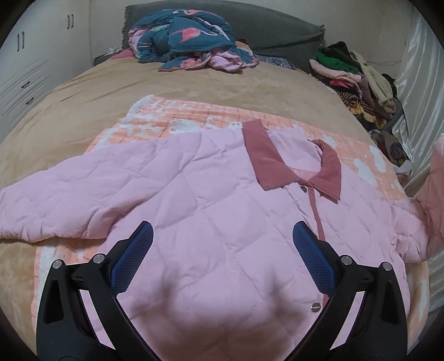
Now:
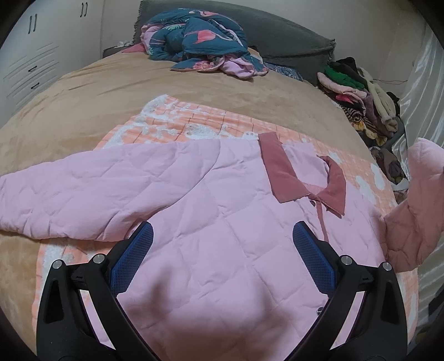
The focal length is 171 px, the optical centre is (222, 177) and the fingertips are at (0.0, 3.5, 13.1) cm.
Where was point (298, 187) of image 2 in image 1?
[285, 173]
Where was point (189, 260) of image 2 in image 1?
[165, 253]
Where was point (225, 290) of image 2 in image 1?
[204, 284]
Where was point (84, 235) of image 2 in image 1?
[70, 233]
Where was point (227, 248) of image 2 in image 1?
[206, 240]
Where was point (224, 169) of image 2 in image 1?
[205, 160]
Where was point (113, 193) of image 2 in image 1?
[96, 192]
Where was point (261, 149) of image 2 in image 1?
[244, 137]
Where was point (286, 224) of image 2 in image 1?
[273, 212]
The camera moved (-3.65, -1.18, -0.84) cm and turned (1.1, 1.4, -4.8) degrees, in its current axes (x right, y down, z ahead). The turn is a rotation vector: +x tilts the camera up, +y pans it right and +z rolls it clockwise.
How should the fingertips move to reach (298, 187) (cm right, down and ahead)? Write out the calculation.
Same point in image 1: (285, 173)
Lens distortion: too large to triangulate
Estimated depth ≈ 29.0 cm
Right of the camera ≈ 13.9 cm
Down from the camera ≈ 1.9 cm
Offset = (right, down, depth) - fingertips = (13.9, 1.9, 29.0) - (0.0, 3.5, 13.1) = (13.9, -1.6, 15.9) cm
Between the fingers? no
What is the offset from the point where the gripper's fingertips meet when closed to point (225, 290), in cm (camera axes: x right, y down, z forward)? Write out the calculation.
Same point in image 1: (204, 284)
Lens distortion: too large to triangulate
Estimated depth ≈ 16.0 cm
Right of the camera ≈ 0.3 cm
Down from the camera ≈ 12.7 cm
Offset = (right, down, depth) - fingertips = (0.3, 12.7, 16.0) - (0.0, 3.5, 13.1) = (0.3, 9.2, 2.9) cm
Between the fingers? no
